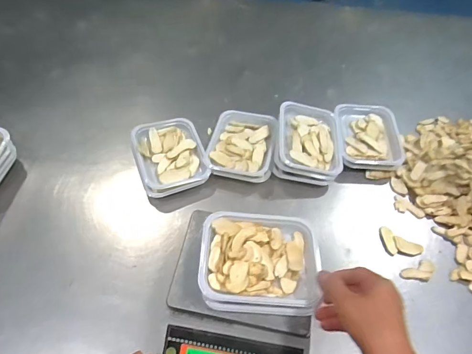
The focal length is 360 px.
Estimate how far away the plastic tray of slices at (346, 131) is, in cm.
70.8
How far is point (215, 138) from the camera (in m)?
0.67
